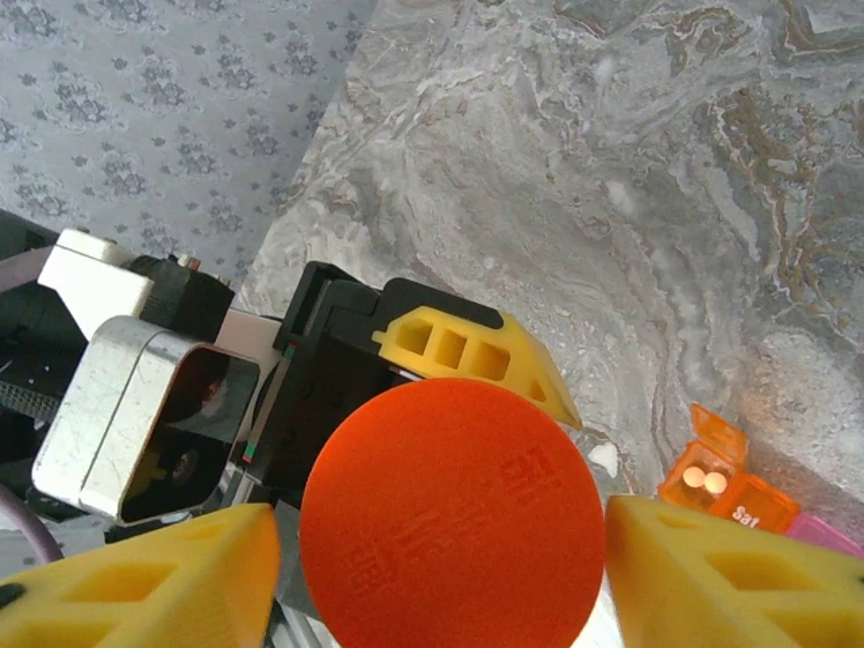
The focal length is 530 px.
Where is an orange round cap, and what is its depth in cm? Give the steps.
Pixel: (451, 513)
Edge pixels: (301, 513), (601, 513)
Size in pixels = 601 - 301 = 300 px
Actual size ~ 4.8 cm
Distance from the camera = focal length * actual size / size in pixels = 530 * 4.8 / 300 = 8.5 cm
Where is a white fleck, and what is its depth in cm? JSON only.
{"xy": [618, 196], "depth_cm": 37.2}
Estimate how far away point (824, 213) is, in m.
0.288
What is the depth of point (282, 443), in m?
0.169
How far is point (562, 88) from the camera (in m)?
0.426
